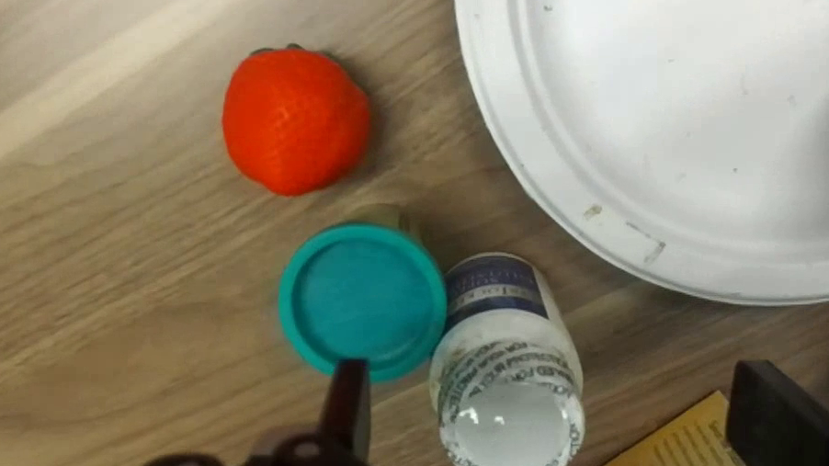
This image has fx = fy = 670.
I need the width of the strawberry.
1.8in
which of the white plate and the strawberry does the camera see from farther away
the white plate
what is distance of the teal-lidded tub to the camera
8.1in
